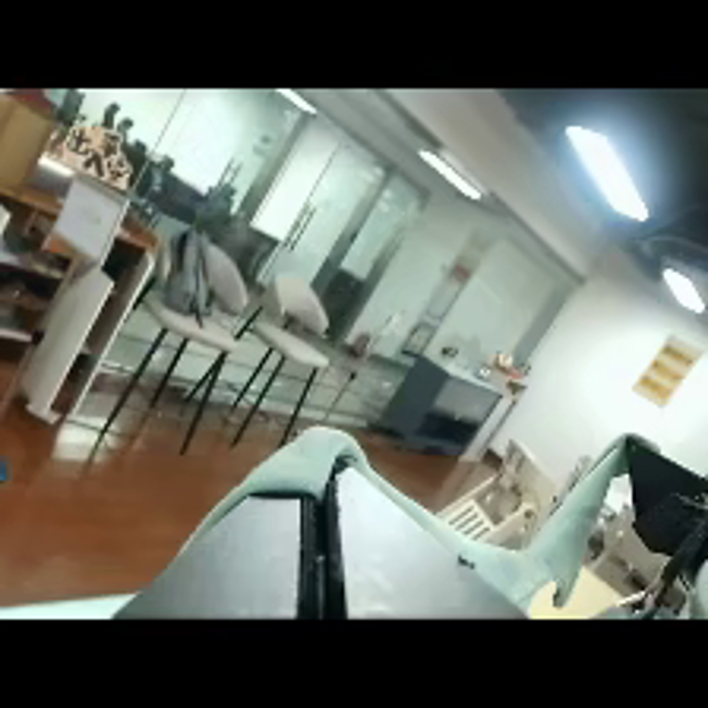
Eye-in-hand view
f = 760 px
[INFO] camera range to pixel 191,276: 4.4 meters.
